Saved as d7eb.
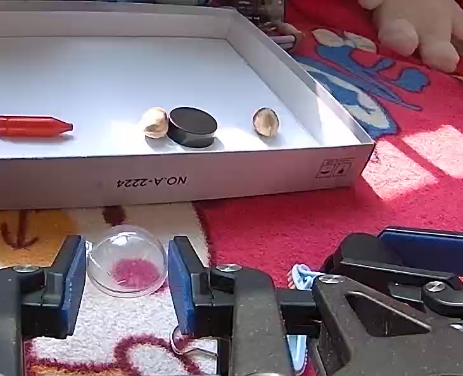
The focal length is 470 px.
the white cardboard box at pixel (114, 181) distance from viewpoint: 23 centimetres
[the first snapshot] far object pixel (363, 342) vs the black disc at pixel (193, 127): the black disc at pixel (193, 127)
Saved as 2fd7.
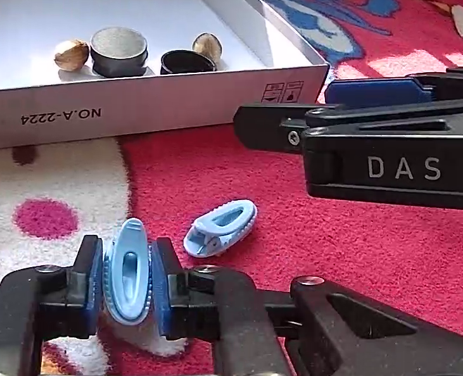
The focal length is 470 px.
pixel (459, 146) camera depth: 11 centimetres
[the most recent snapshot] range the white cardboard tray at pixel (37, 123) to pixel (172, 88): 7 centimetres
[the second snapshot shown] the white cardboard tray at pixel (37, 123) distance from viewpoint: 20 centimetres
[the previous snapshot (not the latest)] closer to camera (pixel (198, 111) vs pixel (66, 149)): pixel (66, 149)
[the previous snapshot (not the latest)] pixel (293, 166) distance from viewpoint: 28 centimetres
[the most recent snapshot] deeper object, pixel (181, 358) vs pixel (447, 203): pixel (181, 358)
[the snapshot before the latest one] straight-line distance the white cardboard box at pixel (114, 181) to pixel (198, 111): 11 centimetres
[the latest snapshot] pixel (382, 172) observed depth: 12 centimetres
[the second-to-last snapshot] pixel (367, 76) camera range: 49 centimetres
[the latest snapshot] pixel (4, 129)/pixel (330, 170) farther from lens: pixel (4, 129)
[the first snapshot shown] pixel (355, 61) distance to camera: 52 centimetres
